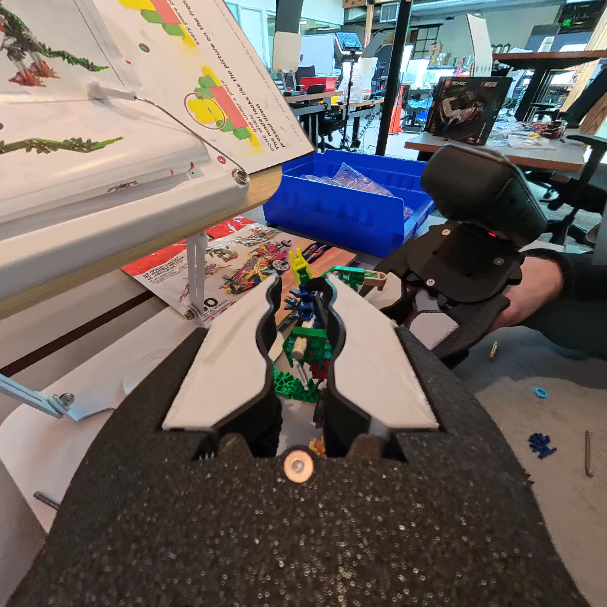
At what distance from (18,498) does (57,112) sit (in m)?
0.260

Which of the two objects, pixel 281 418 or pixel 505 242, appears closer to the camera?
pixel 505 242

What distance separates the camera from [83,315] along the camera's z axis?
0.328 meters

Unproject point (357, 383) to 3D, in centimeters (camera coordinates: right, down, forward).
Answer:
(1.5, 2.3, 7.3)

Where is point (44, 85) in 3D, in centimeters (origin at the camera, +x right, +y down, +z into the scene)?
(-13.9, -11.7, 13.6)

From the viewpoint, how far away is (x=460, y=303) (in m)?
0.180

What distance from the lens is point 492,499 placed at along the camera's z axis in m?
0.050

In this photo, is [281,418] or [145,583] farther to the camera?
[281,418]

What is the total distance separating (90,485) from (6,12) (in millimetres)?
225

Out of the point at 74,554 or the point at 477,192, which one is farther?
the point at 477,192

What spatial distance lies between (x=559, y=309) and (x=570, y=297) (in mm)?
14

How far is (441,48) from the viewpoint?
188.09 inches

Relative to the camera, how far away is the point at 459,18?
4.652m

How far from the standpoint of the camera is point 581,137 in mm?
1273

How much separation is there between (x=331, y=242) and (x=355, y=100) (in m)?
3.150

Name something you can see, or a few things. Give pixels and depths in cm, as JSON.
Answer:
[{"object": "tilted instruction stand", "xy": [131, 148], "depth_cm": 14.1}, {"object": "blue bin", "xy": [345, 203], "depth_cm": 39.6}, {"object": "yellow clip", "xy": [298, 262], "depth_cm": 13.5}, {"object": "model", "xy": [305, 351], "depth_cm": 13.2}]

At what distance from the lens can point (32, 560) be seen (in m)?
0.162

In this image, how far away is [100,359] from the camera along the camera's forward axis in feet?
0.885
